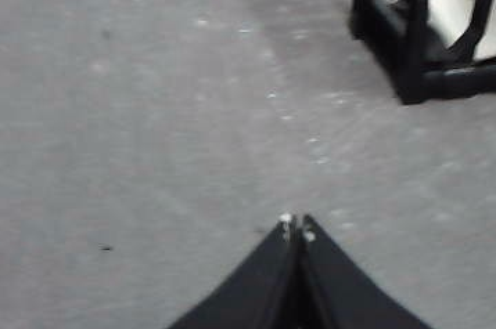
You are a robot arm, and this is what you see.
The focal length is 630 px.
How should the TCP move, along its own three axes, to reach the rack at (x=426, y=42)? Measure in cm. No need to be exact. 9 cm to the right; 4 cm down; 31 cm forward
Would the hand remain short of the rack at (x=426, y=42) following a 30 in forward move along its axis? No
